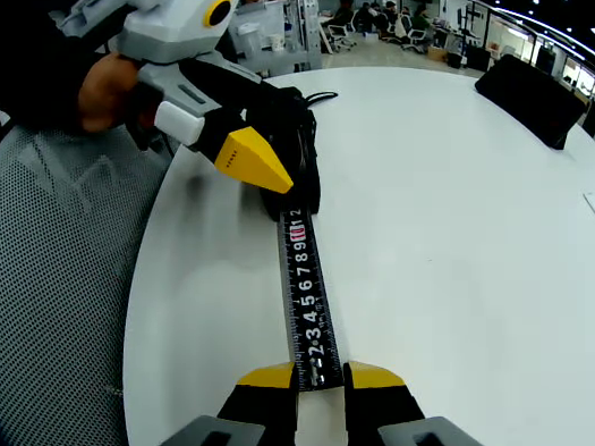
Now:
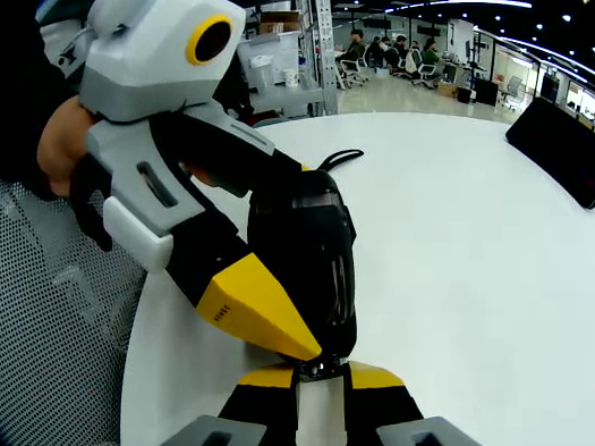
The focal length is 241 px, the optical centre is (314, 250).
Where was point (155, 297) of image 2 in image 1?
[166, 205]
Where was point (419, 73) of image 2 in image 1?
[409, 38]
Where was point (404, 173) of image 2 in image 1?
[371, 107]
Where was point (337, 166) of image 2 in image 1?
[314, 103]
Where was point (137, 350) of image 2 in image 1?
[150, 244]
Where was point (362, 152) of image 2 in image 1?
[336, 94]
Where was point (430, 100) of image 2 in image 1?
[419, 63]
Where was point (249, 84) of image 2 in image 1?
[237, 50]
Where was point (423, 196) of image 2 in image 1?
[385, 122]
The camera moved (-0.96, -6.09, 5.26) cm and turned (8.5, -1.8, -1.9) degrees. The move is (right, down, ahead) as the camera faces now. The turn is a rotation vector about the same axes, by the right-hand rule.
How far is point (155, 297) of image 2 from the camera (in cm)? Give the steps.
Same point in image 1: (166, 205)
Lens distortion: too large to triangulate
Estimated depth: about 17.3 cm
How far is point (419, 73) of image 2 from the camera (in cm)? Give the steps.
Same point in image 1: (409, 38)
Lens distortion: too large to triangulate
Estimated depth: about 346.5 cm
